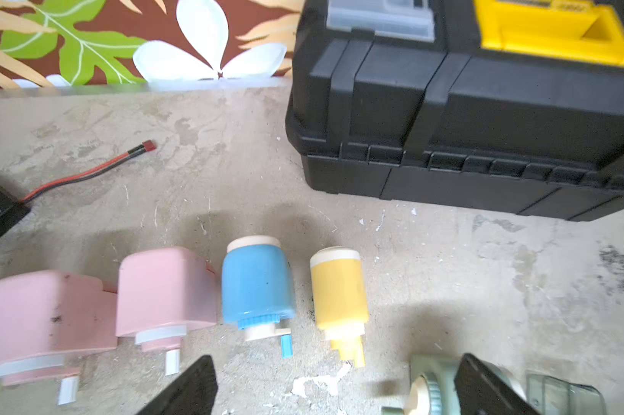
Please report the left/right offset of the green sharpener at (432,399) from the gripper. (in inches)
It's 2.8 in right.
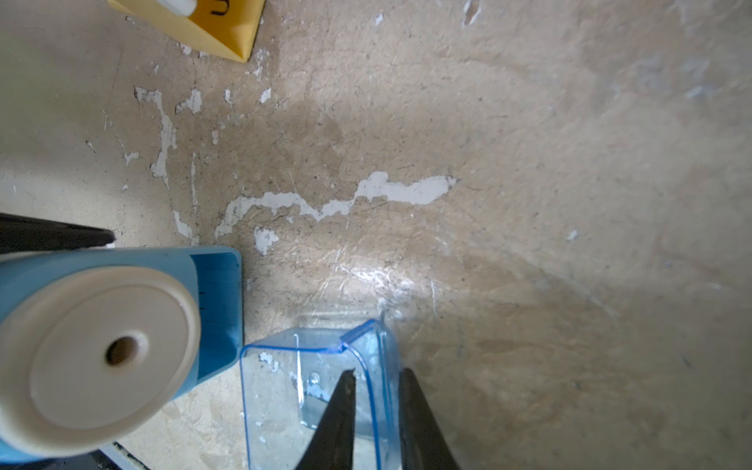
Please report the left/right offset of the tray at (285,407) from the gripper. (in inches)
It's 1.8 in left.
